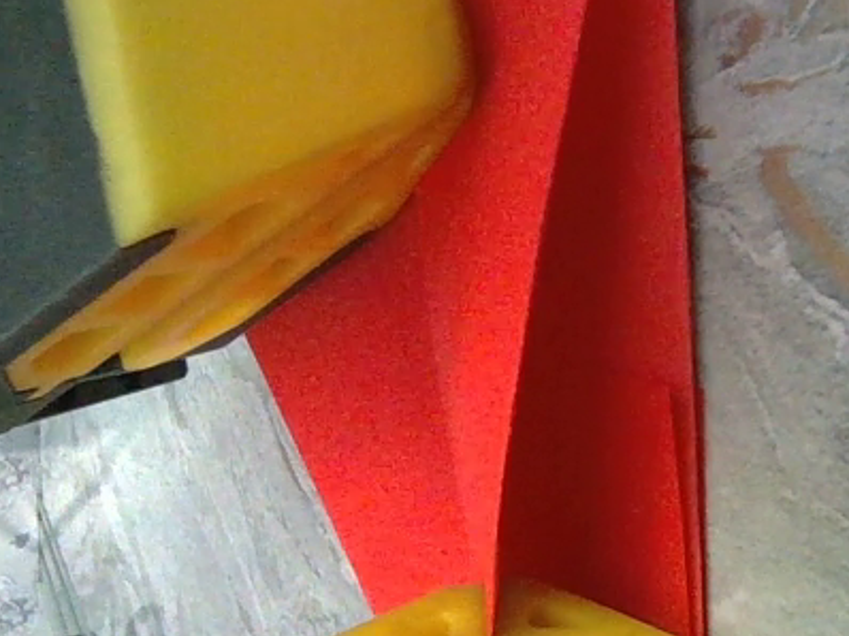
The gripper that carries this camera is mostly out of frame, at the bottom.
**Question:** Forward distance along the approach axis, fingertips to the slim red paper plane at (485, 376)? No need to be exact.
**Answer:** approx. 2 centimetres

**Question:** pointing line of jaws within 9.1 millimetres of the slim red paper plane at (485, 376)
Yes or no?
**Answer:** no

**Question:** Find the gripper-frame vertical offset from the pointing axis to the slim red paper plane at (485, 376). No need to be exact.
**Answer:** up by 2 centimetres

